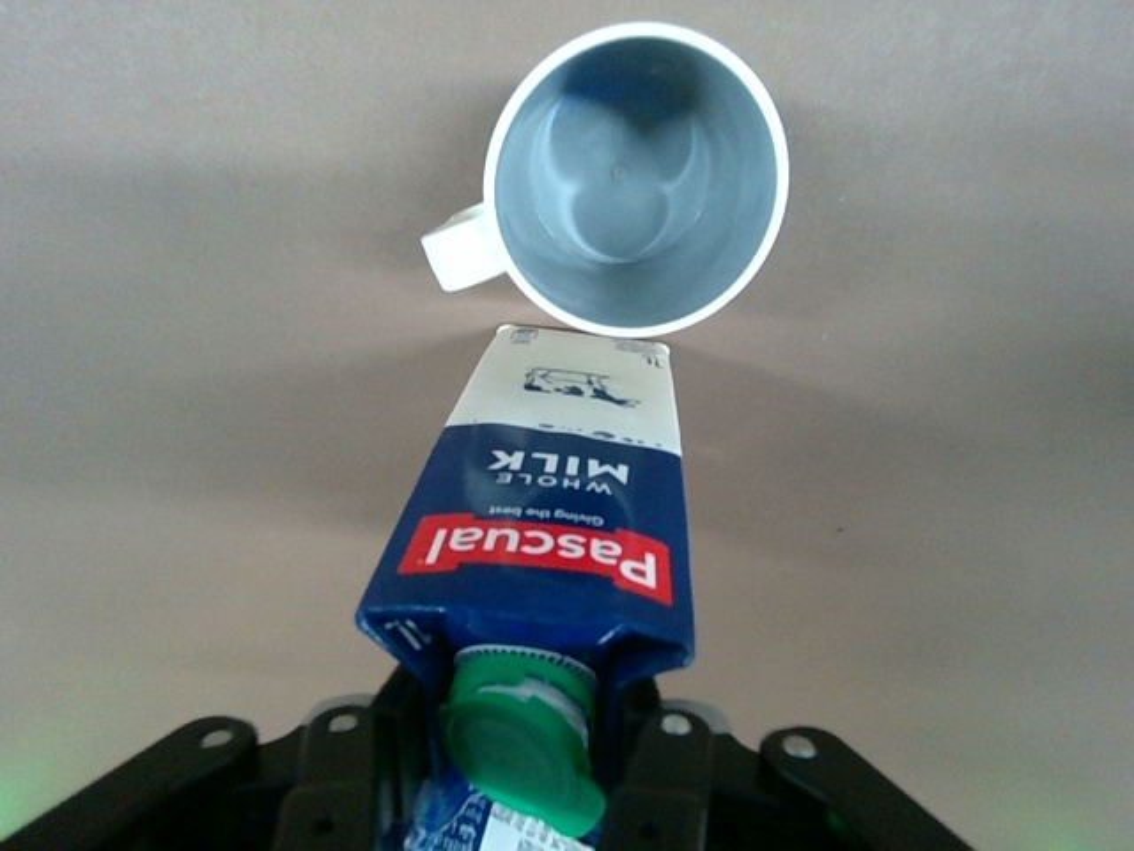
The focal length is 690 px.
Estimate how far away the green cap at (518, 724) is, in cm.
13.6
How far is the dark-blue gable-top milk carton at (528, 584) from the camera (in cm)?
14.1
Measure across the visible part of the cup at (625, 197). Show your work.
Physical size: about 7.8 cm
Edge pixels: (553, 314), (720, 45)
Size in pixels = sqrt((720 - 553)^2 + (314 - 45)^2) = 317 px
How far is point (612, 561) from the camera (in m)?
0.14
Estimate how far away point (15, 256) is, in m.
0.29
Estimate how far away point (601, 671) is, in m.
0.13
